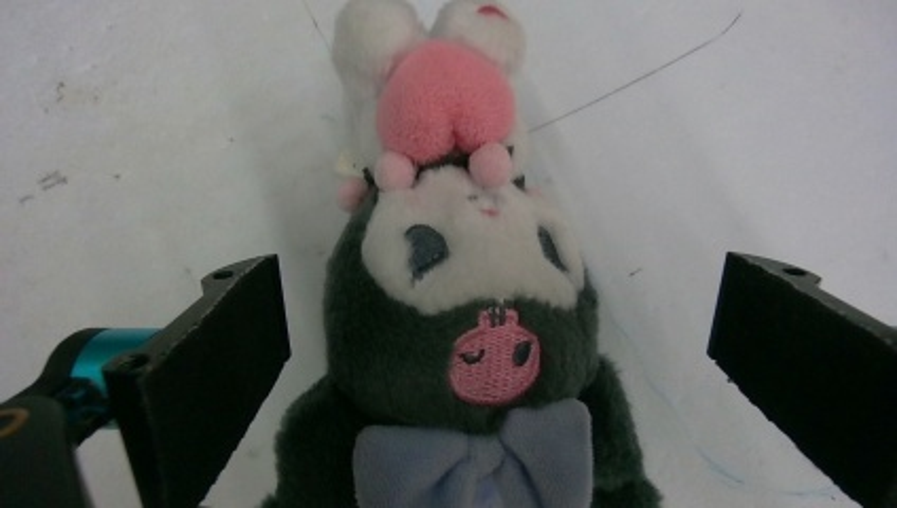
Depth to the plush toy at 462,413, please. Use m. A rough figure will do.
0.08 metres

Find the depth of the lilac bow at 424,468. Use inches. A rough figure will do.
3 inches

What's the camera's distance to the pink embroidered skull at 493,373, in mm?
84 millimetres

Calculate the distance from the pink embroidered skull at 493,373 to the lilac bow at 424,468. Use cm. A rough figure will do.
2 centimetres

